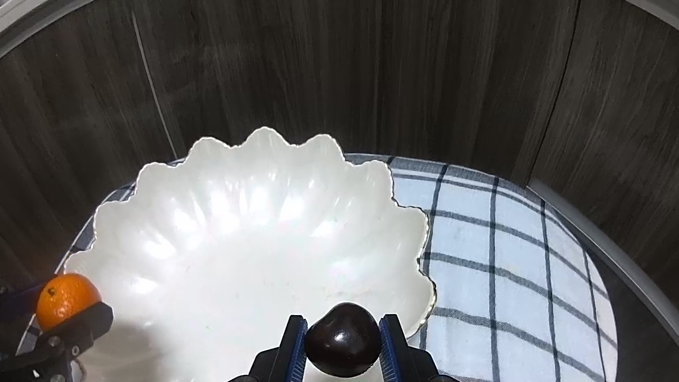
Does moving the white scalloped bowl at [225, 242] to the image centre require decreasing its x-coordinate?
no
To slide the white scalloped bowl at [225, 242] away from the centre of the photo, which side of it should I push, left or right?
right
